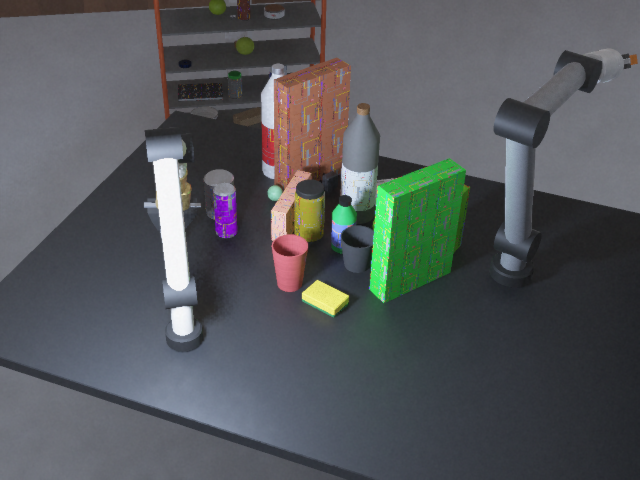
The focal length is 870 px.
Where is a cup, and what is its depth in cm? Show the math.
Location: (357, 248)
Endpoints: (357, 226), (357, 272)
Apparent size = 272 − 226 = 46 px
Real size ≈ 10.9 cm
Distance = focal length × real size / apparent size = 870 × 10.9 / 46 = 206.2 cm
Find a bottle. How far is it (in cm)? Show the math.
Location: (361, 163)
Endpoints: (342, 162), (377, 164)
Apparent size = √((377 − 342)² + (164 − 162)²) = 35 px
Real size ≈ 8.6 cm
Distance = focal length × real size / apparent size = 870 × 8.6 / 35 = 213.8 cm
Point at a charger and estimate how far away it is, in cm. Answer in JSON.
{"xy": [329, 181], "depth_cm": 225.8}
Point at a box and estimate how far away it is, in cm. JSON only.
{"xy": [310, 120], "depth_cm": 216.3}
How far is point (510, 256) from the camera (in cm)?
196.8
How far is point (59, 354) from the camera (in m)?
1.800
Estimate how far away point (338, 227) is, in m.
2.036
